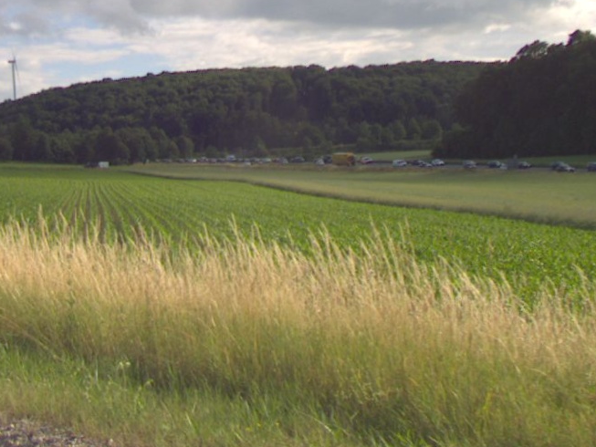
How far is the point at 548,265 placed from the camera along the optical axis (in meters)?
30.3

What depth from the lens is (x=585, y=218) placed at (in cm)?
5517

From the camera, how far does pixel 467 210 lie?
226ft

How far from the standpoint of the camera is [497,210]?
64.6 metres

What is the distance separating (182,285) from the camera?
895cm

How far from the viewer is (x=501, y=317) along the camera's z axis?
63.1 ft

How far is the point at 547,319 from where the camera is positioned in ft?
61.8

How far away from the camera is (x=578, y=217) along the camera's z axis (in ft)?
181
